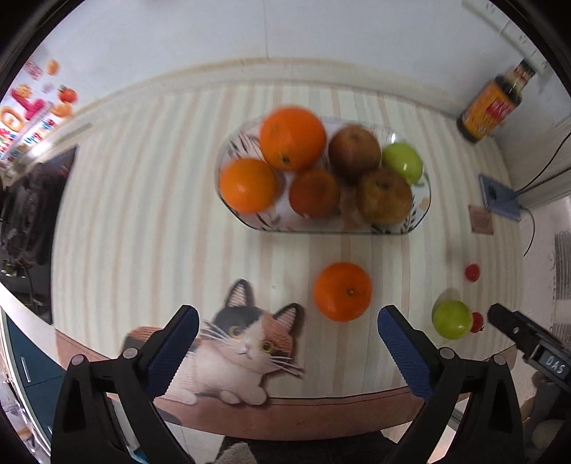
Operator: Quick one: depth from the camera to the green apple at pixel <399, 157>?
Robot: 8.7 inches
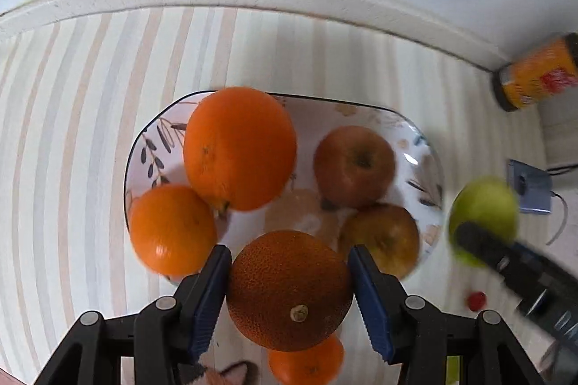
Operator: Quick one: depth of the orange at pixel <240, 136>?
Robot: 5.9 inches
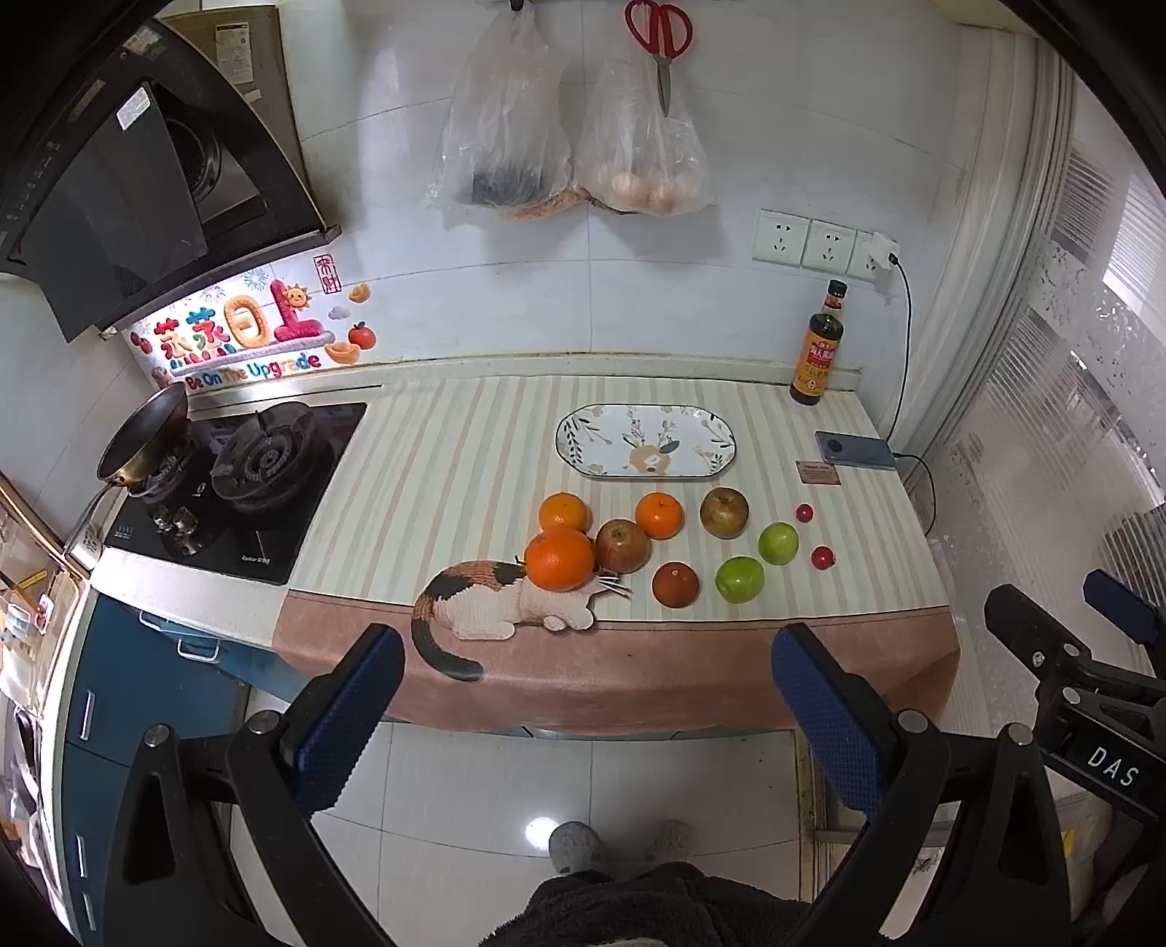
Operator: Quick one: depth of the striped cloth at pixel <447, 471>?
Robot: 26.6 inches
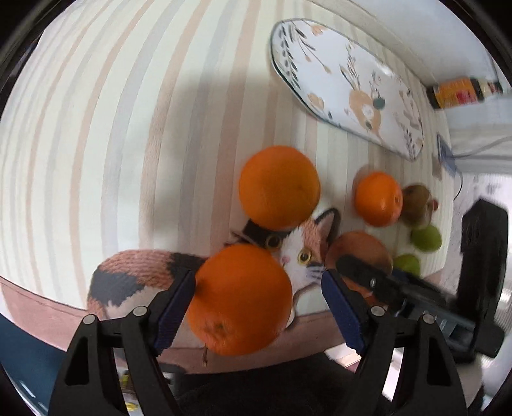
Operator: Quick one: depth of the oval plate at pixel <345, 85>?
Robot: 7.1 inches
